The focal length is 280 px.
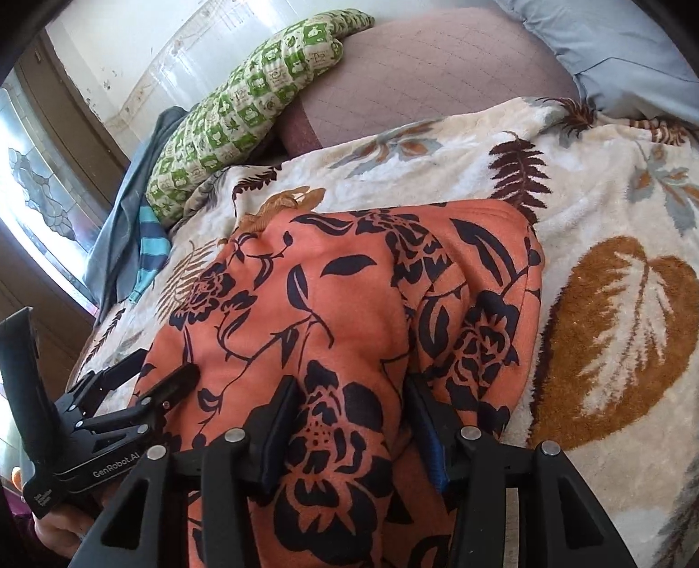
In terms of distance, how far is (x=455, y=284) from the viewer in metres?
0.114

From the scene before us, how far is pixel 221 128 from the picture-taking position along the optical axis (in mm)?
394

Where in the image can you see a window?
(33, 207)

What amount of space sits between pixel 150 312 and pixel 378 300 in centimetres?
38.8

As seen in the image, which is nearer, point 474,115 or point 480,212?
point 480,212

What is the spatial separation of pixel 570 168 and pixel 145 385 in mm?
393

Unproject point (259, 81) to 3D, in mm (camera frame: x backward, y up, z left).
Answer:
(-346, 333, 145)

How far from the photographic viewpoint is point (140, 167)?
0.466 m

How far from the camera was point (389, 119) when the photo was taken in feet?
1.287

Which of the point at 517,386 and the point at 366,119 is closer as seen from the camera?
the point at 517,386

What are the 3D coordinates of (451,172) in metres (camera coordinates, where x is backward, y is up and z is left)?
(-0.236, 0.107, -0.095)

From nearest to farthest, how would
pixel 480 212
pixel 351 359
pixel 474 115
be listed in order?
pixel 351 359, pixel 480 212, pixel 474 115

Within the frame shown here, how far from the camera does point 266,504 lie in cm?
6.1

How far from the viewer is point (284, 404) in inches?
3.48

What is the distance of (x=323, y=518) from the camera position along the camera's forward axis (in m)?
0.057

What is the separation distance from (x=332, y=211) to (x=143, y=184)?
51.2cm

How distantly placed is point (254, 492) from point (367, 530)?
0.034m

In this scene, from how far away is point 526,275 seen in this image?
11.4 centimetres
